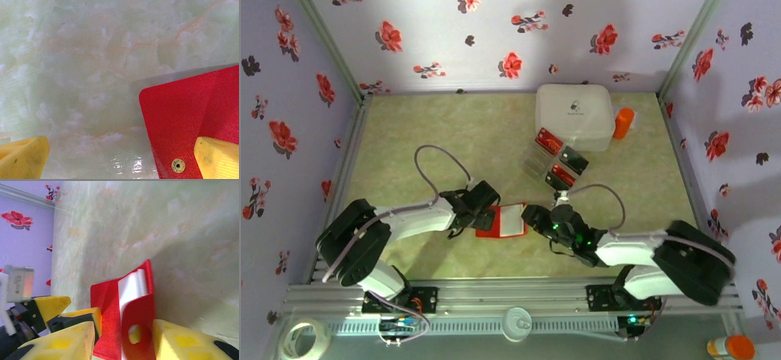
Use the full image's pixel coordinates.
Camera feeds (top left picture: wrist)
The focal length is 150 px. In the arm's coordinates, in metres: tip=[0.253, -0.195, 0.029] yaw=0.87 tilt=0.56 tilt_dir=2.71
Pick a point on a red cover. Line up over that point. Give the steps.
Red cover: pixel (186, 119)
Spot straight below the gripper: (125, 129)
Gap right in the image ~ 0.042 m
Gap up in the image ~ 0.011 m
Image right, in the arm's axes = (cos(yaw), sin(yaw)) = (cos(0.87), sin(0.87)) = (0.645, 0.764)
Image up, in the arm's axes = (-sin(yaw), cos(yaw)) = (-0.764, 0.645)
Move = gap right * image right + gap up * image up = 0.042 * (0.645, 0.764) + 0.011 * (-0.764, 0.645) = (0.019, 0.039) m
Target = tip + move = (0.253, -0.195) + (0.019, 0.039) = (0.272, -0.156) m
Length of the move = sqrt(0.019**2 + 0.039**2) = 0.043 m
Already lined up (within 0.02 m)? 0.043 >= 0.02, so no
